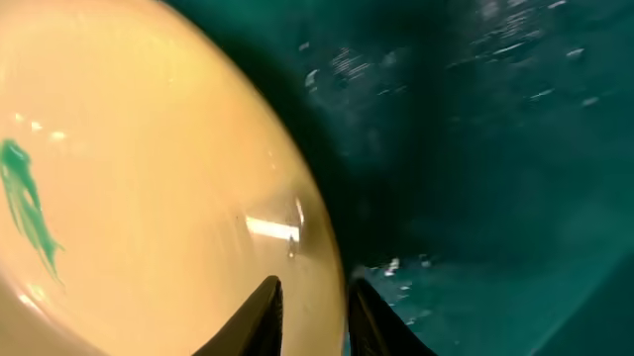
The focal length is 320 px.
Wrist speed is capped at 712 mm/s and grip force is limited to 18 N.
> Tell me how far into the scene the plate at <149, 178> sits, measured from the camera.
~111 millimeters
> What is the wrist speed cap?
The wrist speed cap is 712 mm/s.
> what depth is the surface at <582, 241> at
~87 millimeters
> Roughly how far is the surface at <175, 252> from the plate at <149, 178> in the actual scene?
~29 millimeters
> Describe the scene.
A large, shiny cream-colored plate with a green mark fills the left side of the view. It rests on a dark green surface with scattered pale specks or worn patches. Two dark gripper fingertips are visible at the bottom, near the plate's rim.
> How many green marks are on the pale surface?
One green mark
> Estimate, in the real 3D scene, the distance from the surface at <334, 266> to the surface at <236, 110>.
~59 millimeters
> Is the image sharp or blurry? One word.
Blurry
